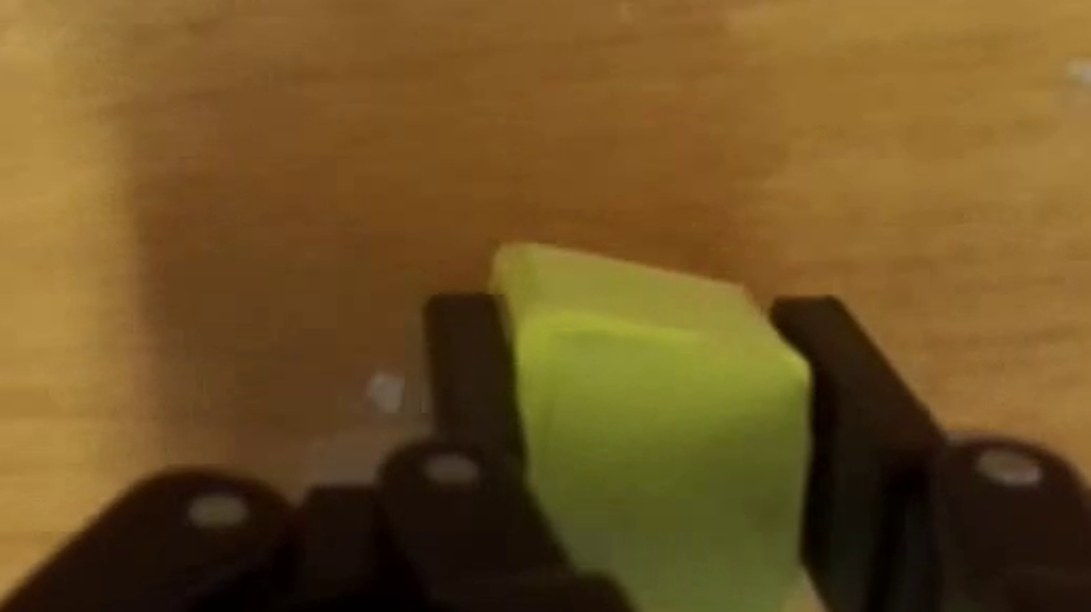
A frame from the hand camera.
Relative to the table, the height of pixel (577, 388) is 5.3cm.
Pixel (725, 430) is 5.2cm above the table.
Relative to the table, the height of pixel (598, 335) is 5.2cm.
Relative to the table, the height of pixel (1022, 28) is 0.0cm.
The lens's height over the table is 19.6cm.
